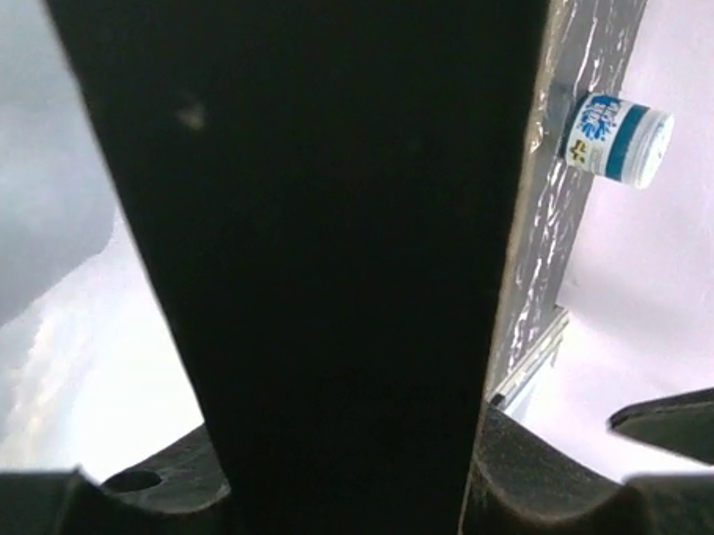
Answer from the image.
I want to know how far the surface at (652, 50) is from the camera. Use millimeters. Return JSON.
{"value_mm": 667}
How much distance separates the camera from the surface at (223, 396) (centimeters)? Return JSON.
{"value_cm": 6.2}
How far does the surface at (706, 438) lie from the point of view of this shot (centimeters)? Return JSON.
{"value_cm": 26.4}
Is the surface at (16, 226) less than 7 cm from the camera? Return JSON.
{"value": false}
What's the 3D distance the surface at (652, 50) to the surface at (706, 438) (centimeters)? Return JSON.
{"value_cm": 51.7}
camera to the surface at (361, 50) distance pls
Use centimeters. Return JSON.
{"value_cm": 4.0}
